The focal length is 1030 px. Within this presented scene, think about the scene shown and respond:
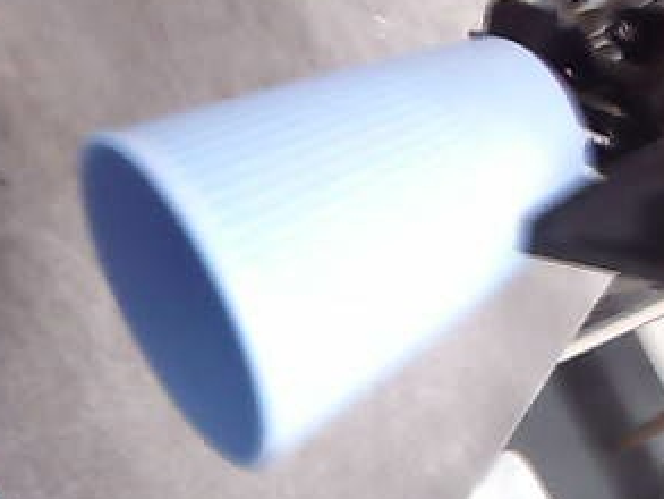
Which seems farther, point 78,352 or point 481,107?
point 78,352

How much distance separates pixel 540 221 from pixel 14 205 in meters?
0.238

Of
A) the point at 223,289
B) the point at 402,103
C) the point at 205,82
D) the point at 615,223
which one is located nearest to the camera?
the point at 223,289

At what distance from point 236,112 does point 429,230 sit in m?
0.043

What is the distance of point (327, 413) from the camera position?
0.192 meters

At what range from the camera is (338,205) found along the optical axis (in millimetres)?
188

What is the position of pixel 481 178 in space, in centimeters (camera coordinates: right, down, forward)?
(3.1, -1.4, 21.4)

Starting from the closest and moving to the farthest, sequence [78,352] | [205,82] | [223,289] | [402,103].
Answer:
[223,289] → [402,103] → [78,352] → [205,82]

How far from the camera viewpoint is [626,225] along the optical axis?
0.803 ft

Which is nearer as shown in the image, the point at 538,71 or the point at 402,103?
the point at 402,103

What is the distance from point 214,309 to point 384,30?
533 millimetres

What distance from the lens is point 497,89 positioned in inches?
9.10

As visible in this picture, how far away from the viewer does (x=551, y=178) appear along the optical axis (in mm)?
232

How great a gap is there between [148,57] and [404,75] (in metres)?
0.297

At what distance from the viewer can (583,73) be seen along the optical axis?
304 mm

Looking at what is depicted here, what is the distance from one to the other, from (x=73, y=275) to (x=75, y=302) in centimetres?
1.2

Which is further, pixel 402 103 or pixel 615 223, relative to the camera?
pixel 615 223

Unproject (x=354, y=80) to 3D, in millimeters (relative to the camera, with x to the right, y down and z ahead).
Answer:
(5, -35, 218)

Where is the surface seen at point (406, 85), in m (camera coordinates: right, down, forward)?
(0.015, -0.034, 0.220)

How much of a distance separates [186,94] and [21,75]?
0.314 ft

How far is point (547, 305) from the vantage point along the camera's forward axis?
2.371 ft

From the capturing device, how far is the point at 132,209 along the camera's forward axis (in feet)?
0.634

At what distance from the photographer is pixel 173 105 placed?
0.496 metres
